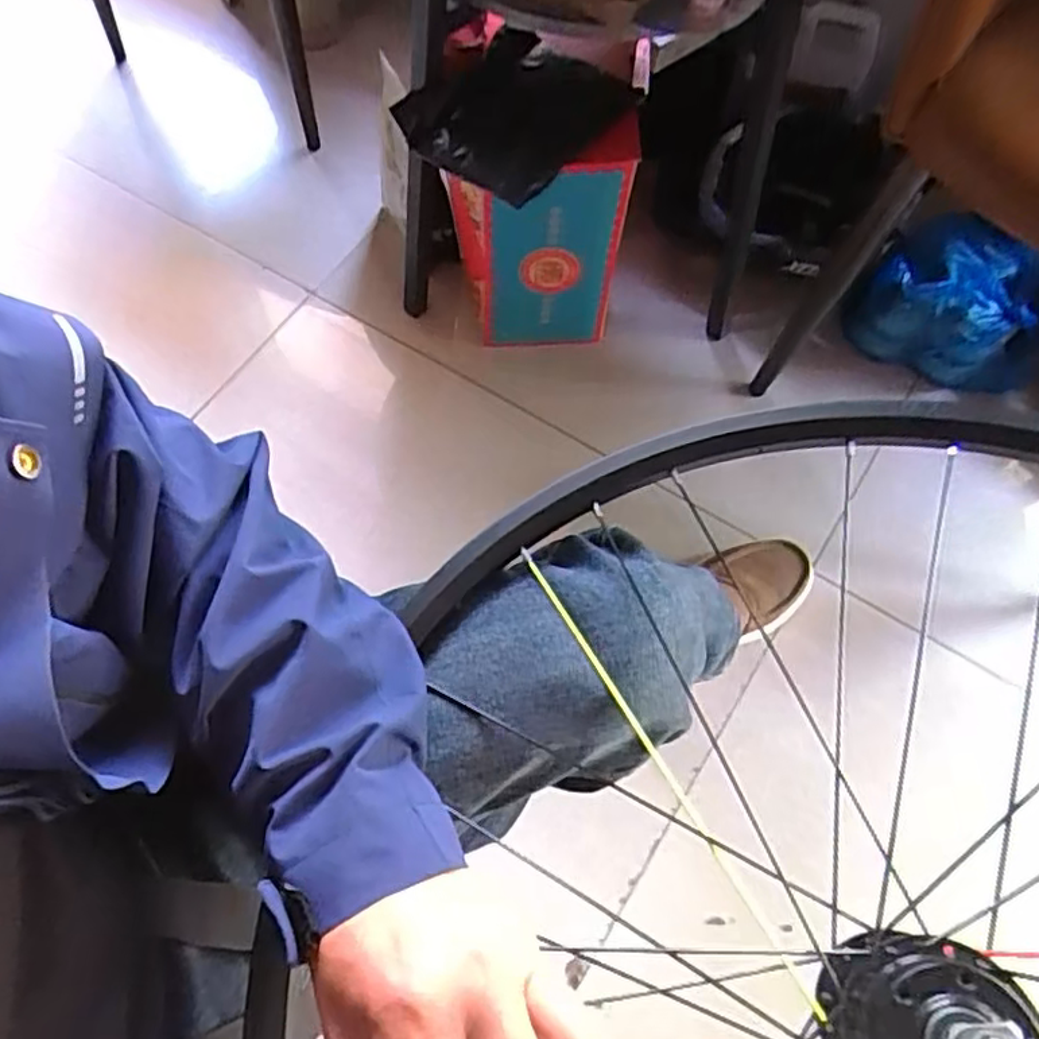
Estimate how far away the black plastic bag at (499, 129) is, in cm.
82.0
